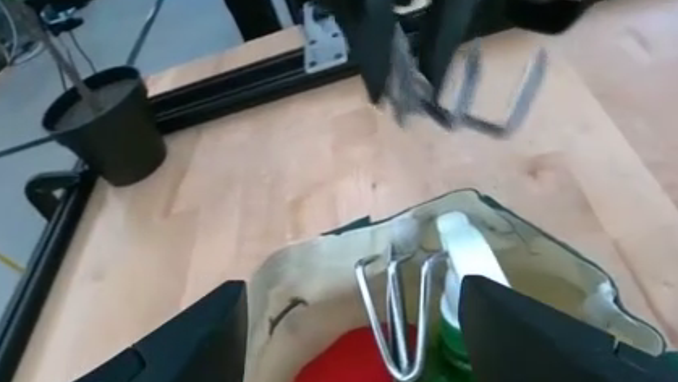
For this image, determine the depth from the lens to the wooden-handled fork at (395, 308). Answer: Along the camera's viewing axis, the wooden-handled fork at (395, 308) is 9.3 inches out.
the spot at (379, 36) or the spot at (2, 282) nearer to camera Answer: The spot at (379, 36) and the spot at (2, 282) differ in depth, and the closer of them is the spot at (379, 36).
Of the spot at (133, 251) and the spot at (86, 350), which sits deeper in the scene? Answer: Comparing the spot at (86, 350) and the spot at (133, 251), the more distant object is the spot at (133, 251).
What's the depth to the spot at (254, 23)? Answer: Along the camera's viewing axis, the spot at (254, 23) is 36.7 inches out.
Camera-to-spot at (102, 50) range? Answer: The spot at (102, 50) sits 128.3 inches from the camera.
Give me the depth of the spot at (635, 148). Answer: In camera coordinates, the spot at (635, 148) has a depth of 16.5 inches.
